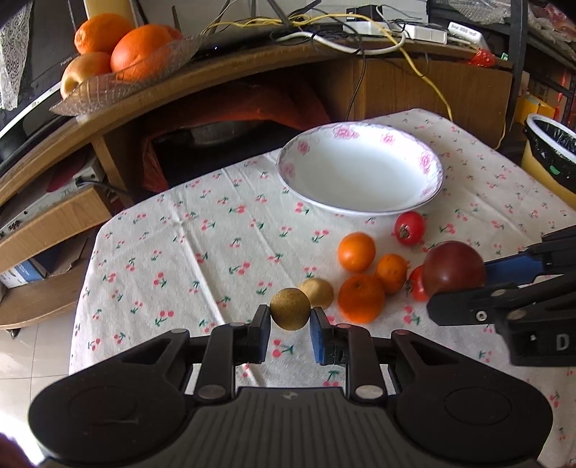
nearer to lens (point x=417, y=160 / point x=308, y=122): point x=417, y=160
nearer to lens (point x=418, y=170 / point x=189, y=141): point x=418, y=170
nearer to lens (point x=109, y=142 / point x=278, y=26): point x=109, y=142
point x=61, y=194 distance to camera: 11.3 inches
